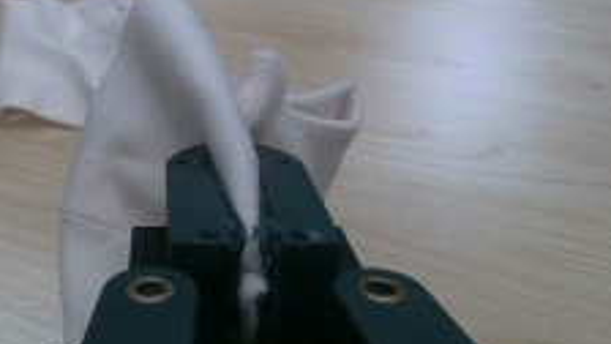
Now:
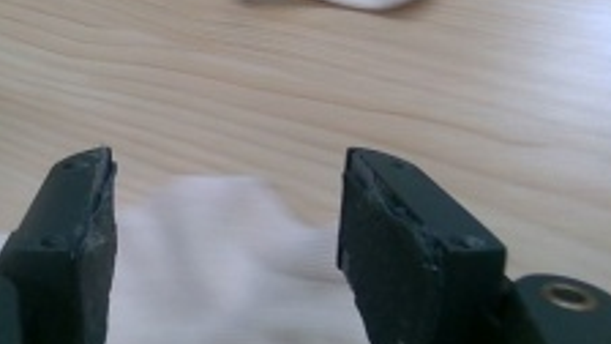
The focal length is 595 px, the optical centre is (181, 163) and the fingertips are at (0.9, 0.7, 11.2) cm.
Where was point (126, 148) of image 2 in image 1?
out of view
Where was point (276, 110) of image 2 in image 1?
[7, 219]
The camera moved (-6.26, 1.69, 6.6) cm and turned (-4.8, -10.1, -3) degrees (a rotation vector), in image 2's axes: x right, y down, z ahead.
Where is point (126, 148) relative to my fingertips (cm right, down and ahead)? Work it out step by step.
Match in image 1: out of view, so can't triangulate
Depth ≈ 20.0 cm
Right of the camera = (x − centre x) × depth ÷ focal length = (126 − 181) × 20.0 ÷ 595 = -1.8 cm
Down from the camera = (y − centre y) × depth ÷ focal length = (148 − 163) × 20.0 ÷ 595 = -0.5 cm
Offset = (right, down, depth) − fingertips = (-1.8, -0.5, 20.0) − (0.9, 0.7, 11.2) = (-2.7, -1.2, 8.8) cm
If I closed now, would that point be between the fingertips? no
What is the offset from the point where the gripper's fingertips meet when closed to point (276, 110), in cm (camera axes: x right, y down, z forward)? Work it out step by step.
Match in image 1: (7, 219)
Lens distortion: small
Without the rotation = (7, 219) rotated by (4.8, 10.1, 3) degrees = (116, 162)
Shift in x = 116 − 276 = -160 px
Pixels from centre = 116 − 181 = -65 px
Depth = (focal length × move right − pixels from centre × move ahead) ÷ shift = (595 × (-6.26) − (-65) × 6.6) ÷ (-160) = (-3724.7 − (-429)) ÷ (-160) = -3295.7 ÷ (-160) = 20.6 cm
Right of the camera = (x − centre x) × depth ÷ focal length = (276 − 181) × 20.6 ÷ 595 = 3.3 cm
Down from the camera = (y − centre y) × depth ÷ focal length = (110 − 163) × 20.6 ÷ 595 = -1.8 cm
Offset = (right, down, depth) − fingertips = (3.3, -1.8, 20.6) − (0.9, 0.7, 11.2) = (2.4, -2.5, 9.4) cm
If I closed now, would that point be between the fingertips? no
